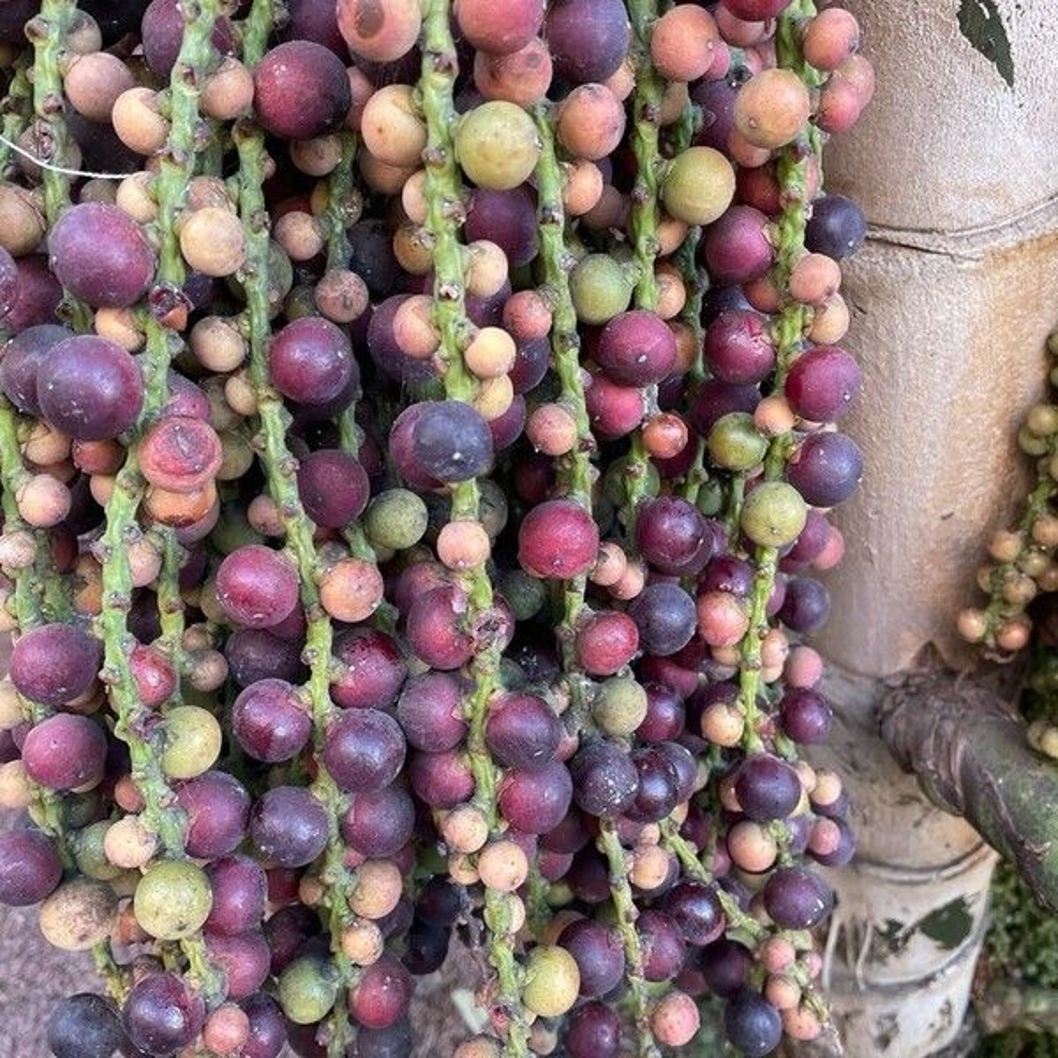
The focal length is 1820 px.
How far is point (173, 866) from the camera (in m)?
0.36
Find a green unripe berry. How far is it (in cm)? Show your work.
Position in the image: (498, 145)
Endpoints: (484, 103), (510, 189)
Size in pixels = sqrt((510 - 484)^2 + (189 - 103)^2) = 90 px
Physical size: about 1.7 cm
Depth = focal length * physical size / size in pixels = 1820 * 1.7 / 90 = 34.4 cm
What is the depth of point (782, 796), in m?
0.43
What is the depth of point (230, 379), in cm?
37.3
